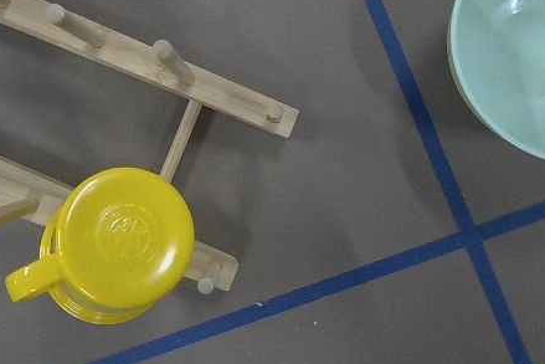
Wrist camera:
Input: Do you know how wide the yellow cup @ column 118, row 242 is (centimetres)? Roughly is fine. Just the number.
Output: 6
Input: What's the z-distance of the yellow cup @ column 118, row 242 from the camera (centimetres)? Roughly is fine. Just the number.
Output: 27
